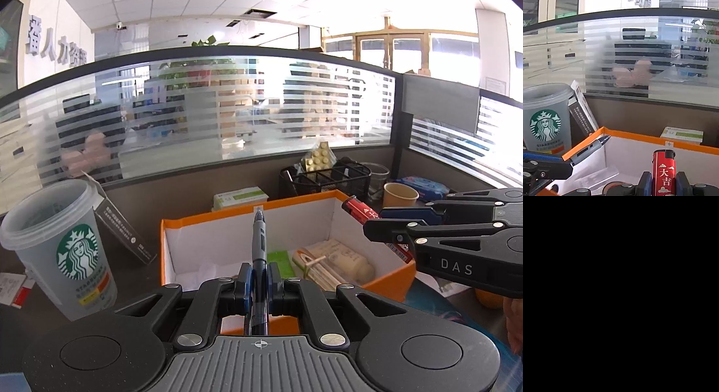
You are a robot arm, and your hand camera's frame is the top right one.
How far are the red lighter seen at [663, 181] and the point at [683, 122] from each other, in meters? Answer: ~0.376 m
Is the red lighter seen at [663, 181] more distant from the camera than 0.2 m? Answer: No
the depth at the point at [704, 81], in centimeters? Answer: ~43.3 cm
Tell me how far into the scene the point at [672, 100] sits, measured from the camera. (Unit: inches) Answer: ~18.7 in
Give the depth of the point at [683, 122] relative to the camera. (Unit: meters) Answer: ~0.467 m
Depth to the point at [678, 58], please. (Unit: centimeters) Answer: ~44.5 cm
